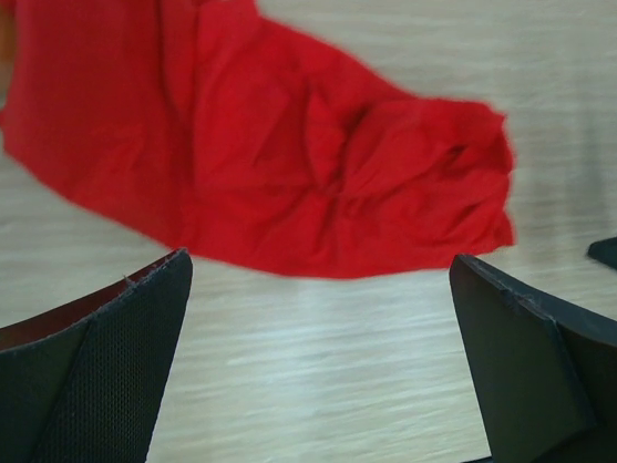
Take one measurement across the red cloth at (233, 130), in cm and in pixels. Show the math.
Real span: about 40.2 cm
Endpoints: (17, 20), (475, 253)
Span in pixels = sqrt((475 - 17)^2 + (253 - 20)^2) = 514 px
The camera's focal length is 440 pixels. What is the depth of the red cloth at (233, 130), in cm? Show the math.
Distance = focal length * real span / span in pixels = 440 * 40.2 / 514 = 34.4 cm
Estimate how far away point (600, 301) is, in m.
0.447
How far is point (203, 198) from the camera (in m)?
0.362
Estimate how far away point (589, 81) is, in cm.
46.7
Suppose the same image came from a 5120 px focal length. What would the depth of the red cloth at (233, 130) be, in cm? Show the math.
Distance = focal length * real span / span in pixels = 5120 * 40.2 / 514 = 400.4 cm
